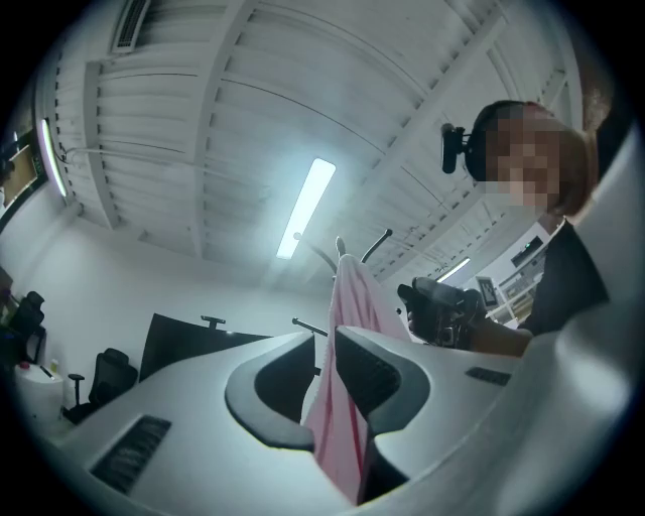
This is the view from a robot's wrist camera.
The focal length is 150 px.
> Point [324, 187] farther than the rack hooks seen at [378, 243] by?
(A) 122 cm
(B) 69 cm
B
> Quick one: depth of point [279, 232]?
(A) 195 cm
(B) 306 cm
A
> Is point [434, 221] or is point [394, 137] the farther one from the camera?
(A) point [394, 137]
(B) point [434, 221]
B
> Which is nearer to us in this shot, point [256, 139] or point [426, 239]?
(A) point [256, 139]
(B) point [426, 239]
A
